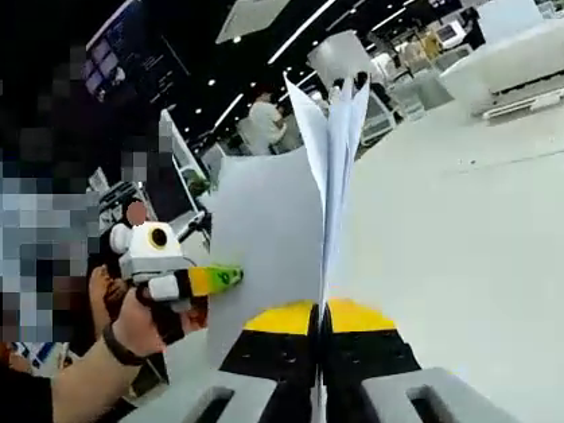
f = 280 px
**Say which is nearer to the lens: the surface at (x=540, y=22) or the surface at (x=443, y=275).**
surface at (x=443, y=275)

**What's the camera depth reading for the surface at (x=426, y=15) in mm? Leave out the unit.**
2190

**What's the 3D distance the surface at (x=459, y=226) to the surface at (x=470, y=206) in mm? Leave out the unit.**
43

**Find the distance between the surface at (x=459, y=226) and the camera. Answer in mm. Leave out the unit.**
306

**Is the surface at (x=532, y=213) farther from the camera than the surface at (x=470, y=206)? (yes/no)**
No.

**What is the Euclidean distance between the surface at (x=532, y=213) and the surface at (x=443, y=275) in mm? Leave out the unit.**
128

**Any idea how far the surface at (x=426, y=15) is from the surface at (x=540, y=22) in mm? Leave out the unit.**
2485

